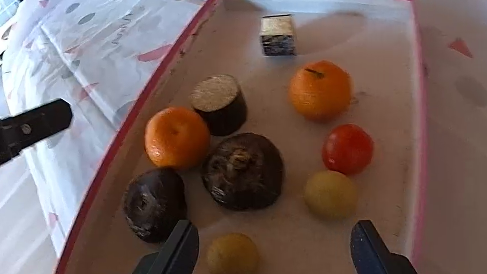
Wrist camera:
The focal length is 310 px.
Which side of the small red fruit at (x=348, y=147), left or right in the camera view, faces away from the dark brown fruit at (x=243, y=172)? Return JSON. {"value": "right"}
As the camera sees it, on which side, right or left, is the yellowish fruit at (x=331, y=196) free to be touched without a sideways swipe also catching the dark brown fruit at (x=243, y=172)? Return JSON. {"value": "right"}
Suppose you stand behind the camera facing the same way. Which shoulder, right or left, is the yellowish fruit at (x=331, y=196) farther from? Return JSON. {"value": "left"}
To move the small red fruit at (x=348, y=147) farther from the frame's centre, would a right or left pan of the camera help? Return JSON. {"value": "left"}
